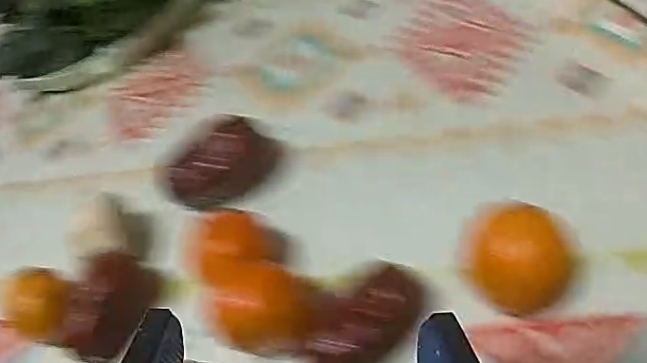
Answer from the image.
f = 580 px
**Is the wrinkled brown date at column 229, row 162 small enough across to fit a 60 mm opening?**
yes

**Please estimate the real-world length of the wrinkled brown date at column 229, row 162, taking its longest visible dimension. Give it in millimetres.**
roughly 47 mm

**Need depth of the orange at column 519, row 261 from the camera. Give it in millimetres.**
roughly 167 mm

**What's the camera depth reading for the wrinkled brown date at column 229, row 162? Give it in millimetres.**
roughly 248 mm

